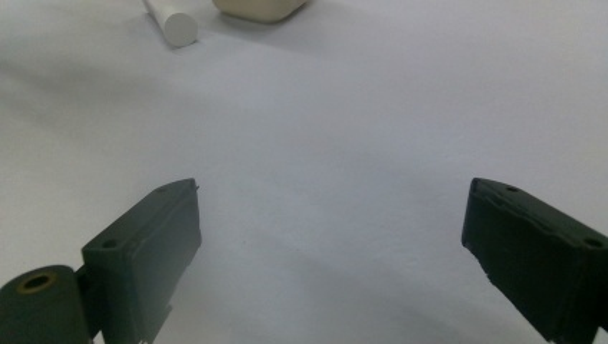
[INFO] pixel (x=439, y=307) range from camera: 0.121 m
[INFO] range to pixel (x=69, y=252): 0.144 m
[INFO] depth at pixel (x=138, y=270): 0.061 m
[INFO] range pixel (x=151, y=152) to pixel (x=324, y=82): 0.120 m
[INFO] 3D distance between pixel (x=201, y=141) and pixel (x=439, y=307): 0.149 m
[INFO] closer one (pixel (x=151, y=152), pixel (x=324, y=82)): pixel (x=151, y=152)
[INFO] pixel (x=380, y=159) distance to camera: 0.169 m
